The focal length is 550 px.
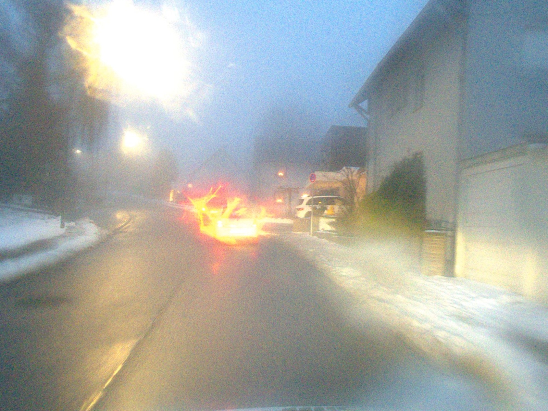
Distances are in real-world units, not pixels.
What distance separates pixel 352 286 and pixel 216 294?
2562mm

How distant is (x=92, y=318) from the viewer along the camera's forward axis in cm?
752

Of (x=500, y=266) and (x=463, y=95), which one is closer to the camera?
(x=500, y=266)

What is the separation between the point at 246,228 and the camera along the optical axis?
19.9 m

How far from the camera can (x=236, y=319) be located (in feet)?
24.6

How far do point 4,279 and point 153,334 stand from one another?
15.0 ft

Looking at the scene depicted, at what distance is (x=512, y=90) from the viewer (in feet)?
44.4

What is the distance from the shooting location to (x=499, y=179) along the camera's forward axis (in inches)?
390

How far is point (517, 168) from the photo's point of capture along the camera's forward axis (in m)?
9.19

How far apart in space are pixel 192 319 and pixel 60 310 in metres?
2.10

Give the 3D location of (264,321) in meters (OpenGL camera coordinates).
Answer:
(-0.12, -1.46, -7.32)

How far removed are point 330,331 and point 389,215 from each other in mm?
8117

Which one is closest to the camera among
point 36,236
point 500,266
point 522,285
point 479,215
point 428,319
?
point 428,319

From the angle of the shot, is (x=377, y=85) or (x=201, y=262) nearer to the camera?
(x=201, y=262)

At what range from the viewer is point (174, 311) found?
25.7 feet

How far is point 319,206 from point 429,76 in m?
9.31

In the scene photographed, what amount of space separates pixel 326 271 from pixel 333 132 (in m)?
21.3

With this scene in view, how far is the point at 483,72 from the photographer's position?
1401 cm

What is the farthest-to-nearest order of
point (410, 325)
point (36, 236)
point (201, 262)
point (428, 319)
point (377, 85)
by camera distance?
point (377, 85) > point (36, 236) > point (201, 262) > point (428, 319) > point (410, 325)

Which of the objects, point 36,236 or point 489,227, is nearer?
point 489,227

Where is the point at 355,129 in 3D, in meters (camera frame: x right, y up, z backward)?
(4.85, 4.31, -32.94)

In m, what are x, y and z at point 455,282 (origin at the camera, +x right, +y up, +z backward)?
(3.49, -1.40, -10.50)

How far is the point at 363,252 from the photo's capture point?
16469 mm
